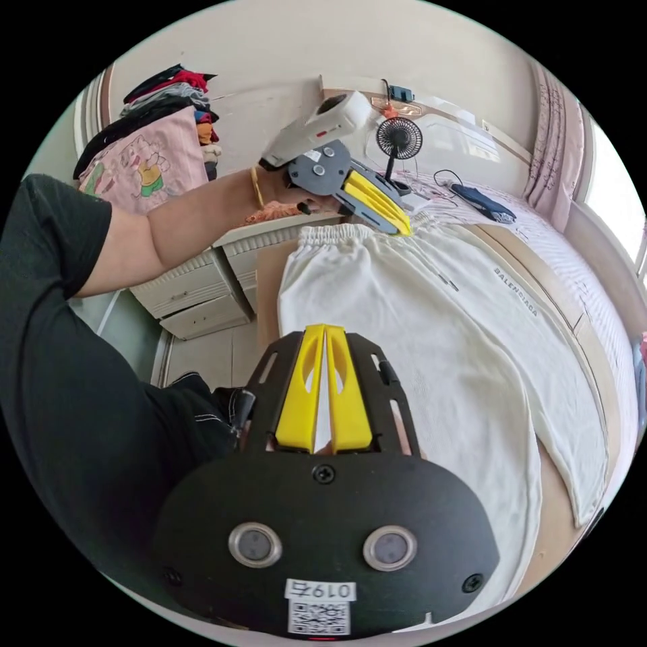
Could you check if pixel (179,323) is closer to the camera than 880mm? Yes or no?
no

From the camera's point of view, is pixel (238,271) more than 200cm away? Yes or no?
no

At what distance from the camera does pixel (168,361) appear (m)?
About 1.333m.

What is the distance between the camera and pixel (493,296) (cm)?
39.5cm from the camera.

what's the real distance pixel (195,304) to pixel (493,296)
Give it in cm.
About 158.4cm apart.

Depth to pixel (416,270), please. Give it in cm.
Pixel (416,270) sits about 40.9cm away.

